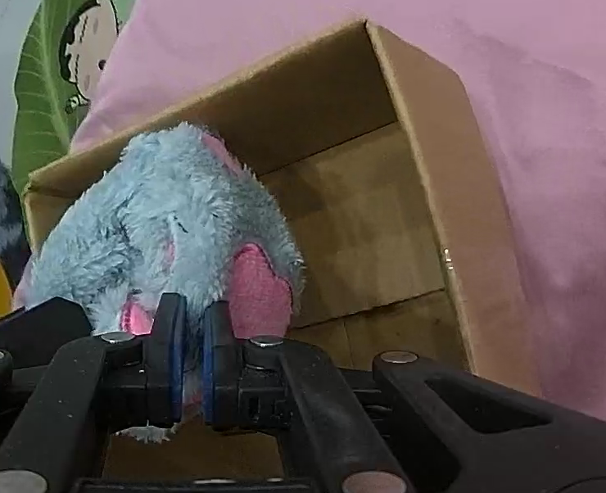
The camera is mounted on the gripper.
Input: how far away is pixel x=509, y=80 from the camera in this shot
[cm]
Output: 23.1cm
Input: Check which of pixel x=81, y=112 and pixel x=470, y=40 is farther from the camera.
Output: Pixel x=81, y=112
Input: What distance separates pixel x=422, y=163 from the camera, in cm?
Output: 14.6cm
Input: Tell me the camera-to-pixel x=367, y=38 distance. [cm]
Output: 16.8cm
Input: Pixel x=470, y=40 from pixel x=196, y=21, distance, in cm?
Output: 14.1cm
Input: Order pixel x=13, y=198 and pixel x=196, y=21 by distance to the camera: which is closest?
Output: Pixel x=196, y=21
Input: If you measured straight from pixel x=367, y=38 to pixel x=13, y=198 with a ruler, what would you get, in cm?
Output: 96.8cm
